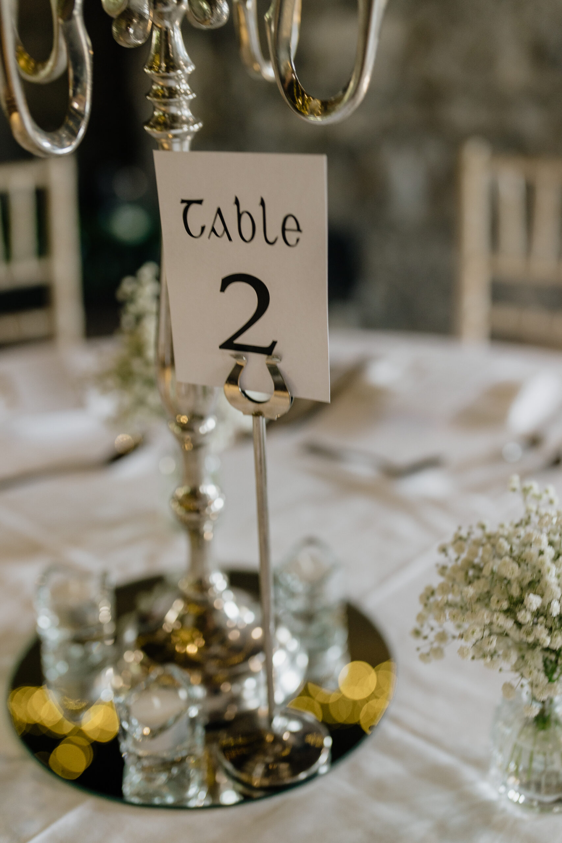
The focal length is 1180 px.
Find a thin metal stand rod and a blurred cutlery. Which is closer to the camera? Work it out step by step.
Thin metal stand rod: at (264, 557), depth ≈ 65.2 cm
Blurred cutlery: at (371, 458), depth ≈ 105.8 cm
Comparison: 65.2 < 105.8
Closer to the camera: thin metal stand rod
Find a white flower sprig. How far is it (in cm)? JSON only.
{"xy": [135, 351], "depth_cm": 97.1}
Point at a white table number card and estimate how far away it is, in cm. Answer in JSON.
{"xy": [247, 266], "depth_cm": 60.5}
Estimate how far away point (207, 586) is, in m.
0.756
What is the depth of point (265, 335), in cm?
61.3
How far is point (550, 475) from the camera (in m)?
1.007
